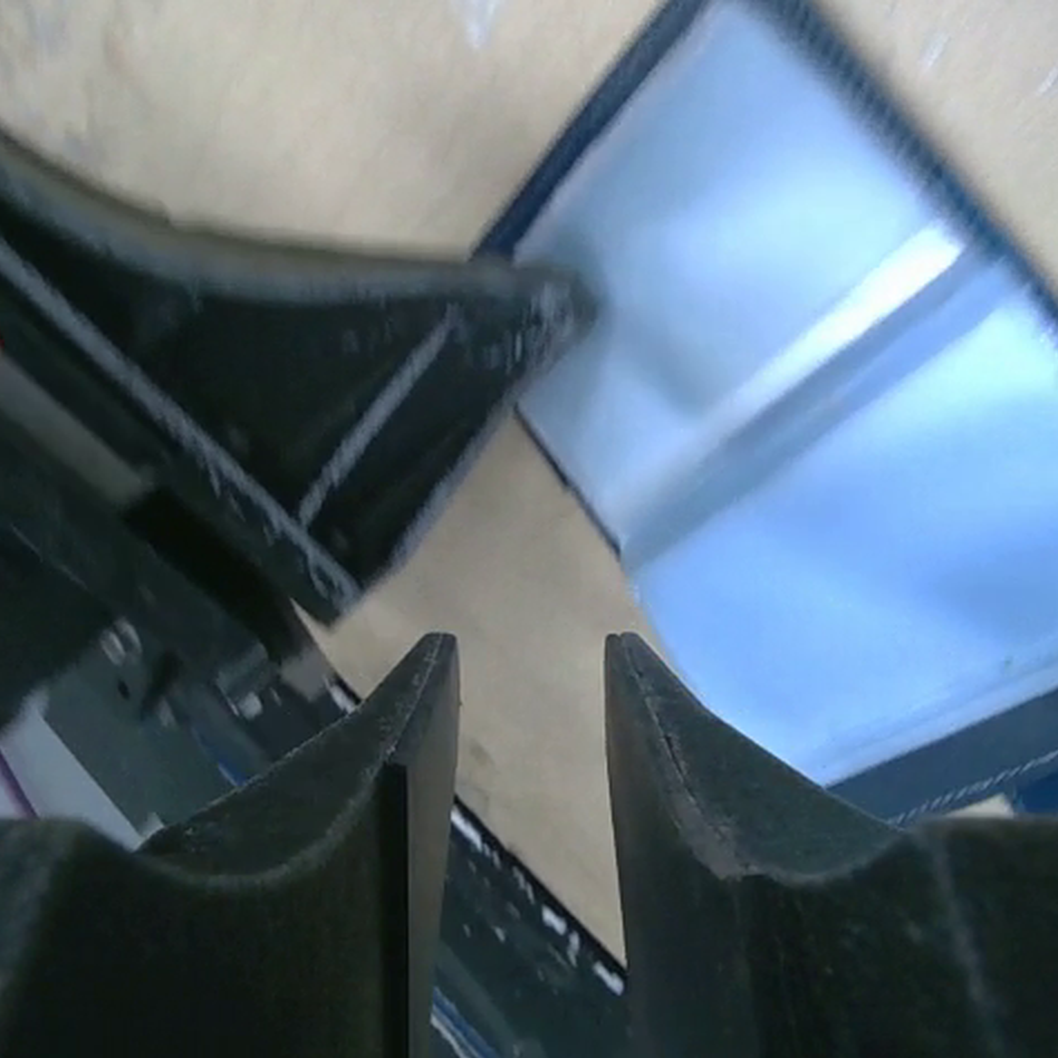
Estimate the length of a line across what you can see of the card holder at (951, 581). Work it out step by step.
Actual size ≈ 10.3 cm
Opposite edges: (643, 606), (1043, 287)
Size in pixels = sqrt((1043 - 643)^2 + (606 - 287)^2) = 512 px
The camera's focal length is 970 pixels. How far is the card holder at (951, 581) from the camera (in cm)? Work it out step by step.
Depth = focal length * actual size / size in pixels = 970 * 10.3 / 512 = 19.5 cm
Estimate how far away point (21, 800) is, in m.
0.406
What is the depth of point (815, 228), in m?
0.181
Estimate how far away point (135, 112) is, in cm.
27.6
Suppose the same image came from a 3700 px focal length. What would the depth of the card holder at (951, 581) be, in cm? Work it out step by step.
Depth = focal length * actual size / size in pixels = 3700 * 10.3 / 512 = 74.4 cm
